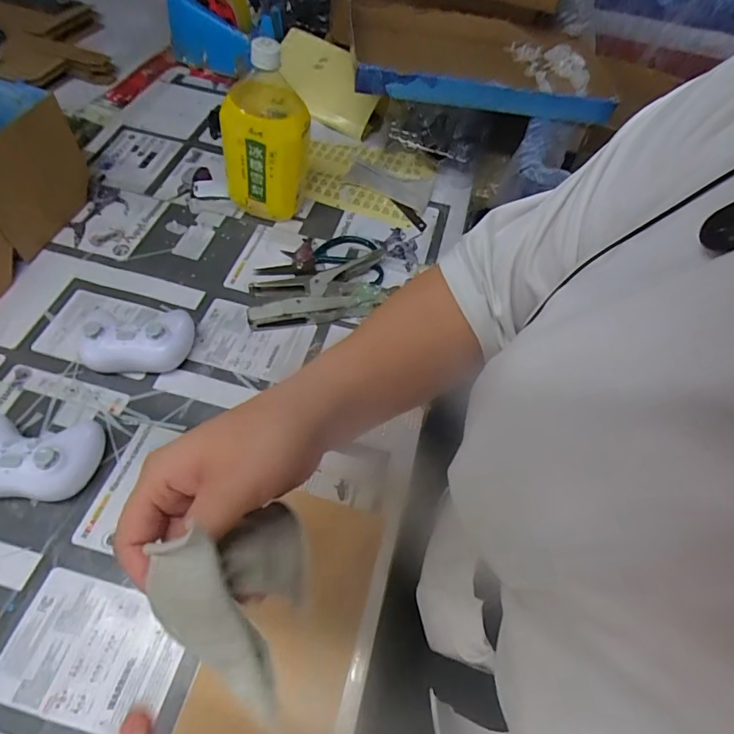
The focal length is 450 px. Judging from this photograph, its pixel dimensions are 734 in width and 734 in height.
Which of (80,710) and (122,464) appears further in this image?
(122,464)

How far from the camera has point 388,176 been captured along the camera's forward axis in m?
0.694

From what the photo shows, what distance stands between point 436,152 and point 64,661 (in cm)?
70.6

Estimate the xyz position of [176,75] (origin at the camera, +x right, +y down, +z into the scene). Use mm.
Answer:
(-334, -512, 790)

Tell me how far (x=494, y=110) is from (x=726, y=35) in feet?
2.864

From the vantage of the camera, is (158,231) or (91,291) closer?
(91,291)

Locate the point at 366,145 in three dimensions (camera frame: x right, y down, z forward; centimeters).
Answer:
(-0.1, -36.1, 73.3)

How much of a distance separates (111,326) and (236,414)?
32.4cm

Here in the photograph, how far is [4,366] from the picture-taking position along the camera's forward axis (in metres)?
0.476

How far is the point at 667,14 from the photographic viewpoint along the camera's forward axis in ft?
3.337

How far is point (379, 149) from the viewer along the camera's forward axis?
2.353 feet

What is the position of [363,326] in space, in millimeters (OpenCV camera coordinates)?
(-2, -25, 275)

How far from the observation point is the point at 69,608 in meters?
0.360

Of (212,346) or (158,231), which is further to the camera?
(158,231)

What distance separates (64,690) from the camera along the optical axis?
0.331 m

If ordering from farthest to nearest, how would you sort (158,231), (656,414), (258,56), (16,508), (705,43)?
(705,43), (158,231), (258,56), (16,508), (656,414)

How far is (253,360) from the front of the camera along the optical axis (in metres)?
0.502

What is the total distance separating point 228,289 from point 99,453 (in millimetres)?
233

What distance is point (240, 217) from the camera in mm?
619

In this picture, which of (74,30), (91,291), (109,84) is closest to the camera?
(91,291)

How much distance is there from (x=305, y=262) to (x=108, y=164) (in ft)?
1.148

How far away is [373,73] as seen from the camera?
0.565 metres

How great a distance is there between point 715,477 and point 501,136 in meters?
0.650
